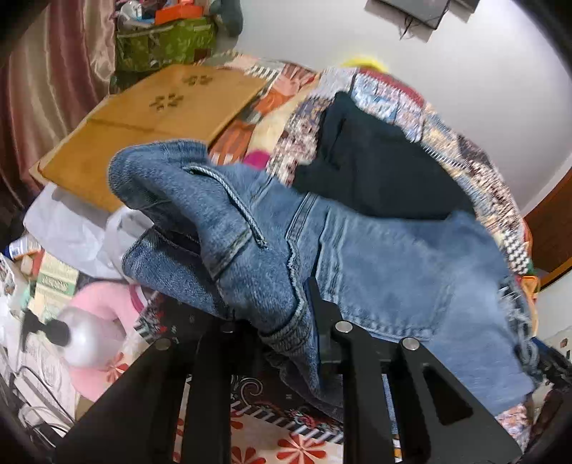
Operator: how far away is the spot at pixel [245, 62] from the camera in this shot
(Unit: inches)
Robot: About 24.0 inches
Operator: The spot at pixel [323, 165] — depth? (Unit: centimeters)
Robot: About 26.8 centimeters
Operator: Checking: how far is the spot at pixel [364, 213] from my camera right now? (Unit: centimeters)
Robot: About 23.2 centimeters
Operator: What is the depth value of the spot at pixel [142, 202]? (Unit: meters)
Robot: About 0.080 meters
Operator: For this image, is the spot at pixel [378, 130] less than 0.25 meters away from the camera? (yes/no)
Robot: No
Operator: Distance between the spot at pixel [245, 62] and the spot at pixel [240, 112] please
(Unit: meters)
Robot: About 0.417 meters
